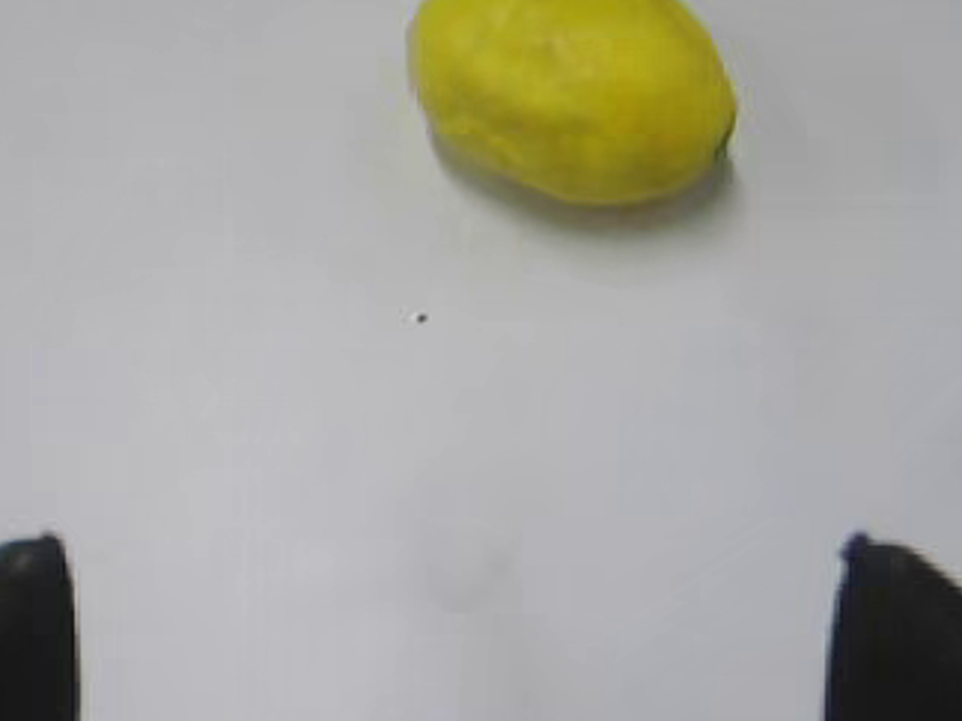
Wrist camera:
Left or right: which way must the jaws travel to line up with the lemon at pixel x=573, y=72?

I'm going with right.

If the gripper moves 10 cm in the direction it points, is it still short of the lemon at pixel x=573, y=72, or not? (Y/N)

Y

